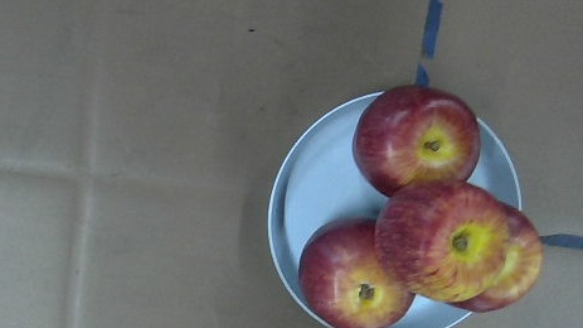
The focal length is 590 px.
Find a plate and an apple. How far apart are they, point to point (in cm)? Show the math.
Plate: pixel (321, 188), depth: about 42.8 cm
Apple: pixel (416, 134), depth: about 35.7 cm
Difference in the image plane: about 5.3 cm
Depth difference = 42.8 - 35.7 = 7.1 cm
Distance = sqrt(difference in the image plane^2 + depth difference^2) = sqrt(5.3^2 + 7.1^2) = 8.9 cm
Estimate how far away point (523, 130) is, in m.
0.43
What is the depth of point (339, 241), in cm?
38.3
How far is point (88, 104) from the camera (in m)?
0.42
